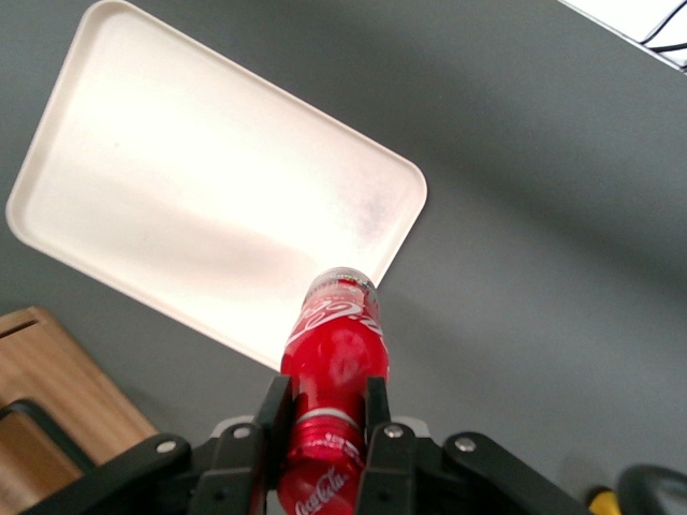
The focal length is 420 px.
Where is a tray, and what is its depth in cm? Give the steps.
Position in the image: (183, 181)
Endpoints: (144, 303), (269, 83)
Apparent size = sqrt((269 - 144)**2 + (303 - 83)**2) = 253 px
Real size ~ 27.0 cm
Depth = focal length * real size / apparent size = 420 * 27.0 / 253 = 44.8 cm
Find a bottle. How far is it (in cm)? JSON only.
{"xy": [335, 351], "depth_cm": 16.4}
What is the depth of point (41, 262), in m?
0.444
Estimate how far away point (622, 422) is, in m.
0.489
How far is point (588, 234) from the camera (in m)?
0.448
